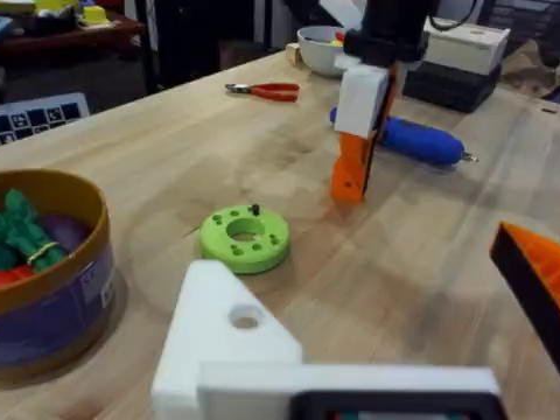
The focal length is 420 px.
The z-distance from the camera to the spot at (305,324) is 35.2 cm.
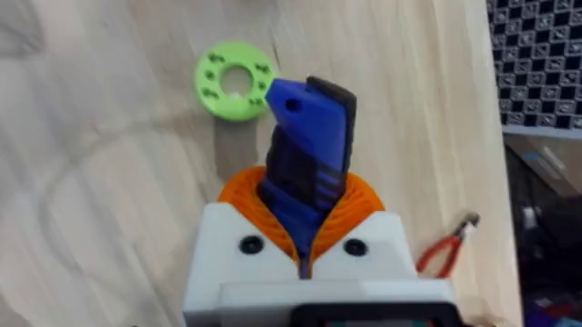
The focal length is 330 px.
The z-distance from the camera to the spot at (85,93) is 33.9 cm.
